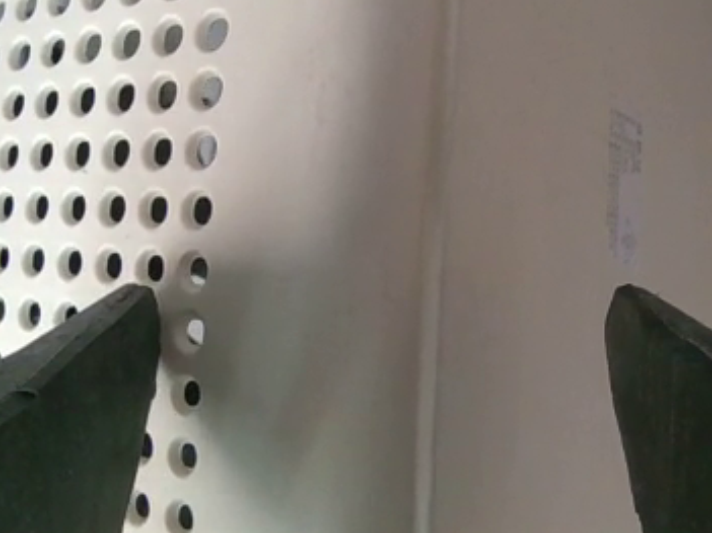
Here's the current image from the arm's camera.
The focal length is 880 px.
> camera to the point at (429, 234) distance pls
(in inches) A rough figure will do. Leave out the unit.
5
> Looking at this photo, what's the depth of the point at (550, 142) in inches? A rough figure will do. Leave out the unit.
6
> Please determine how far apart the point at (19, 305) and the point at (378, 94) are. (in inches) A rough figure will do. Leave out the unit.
3
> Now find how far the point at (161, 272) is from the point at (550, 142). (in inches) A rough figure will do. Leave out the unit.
3
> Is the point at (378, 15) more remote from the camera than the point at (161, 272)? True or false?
False
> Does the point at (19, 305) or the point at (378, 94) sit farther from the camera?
point at (19, 305)
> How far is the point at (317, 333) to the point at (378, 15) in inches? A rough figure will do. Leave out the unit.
2
